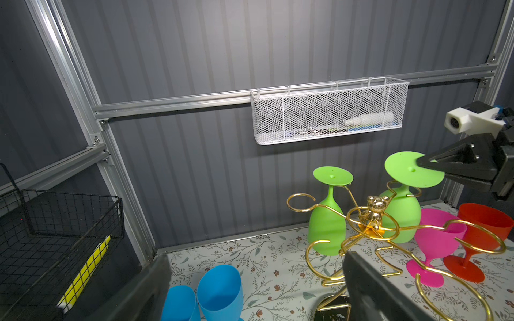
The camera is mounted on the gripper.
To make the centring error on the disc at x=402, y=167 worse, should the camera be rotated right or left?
Left
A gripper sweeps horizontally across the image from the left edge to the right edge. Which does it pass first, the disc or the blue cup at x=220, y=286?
The blue cup
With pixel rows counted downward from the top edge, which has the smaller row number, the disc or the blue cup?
The disc
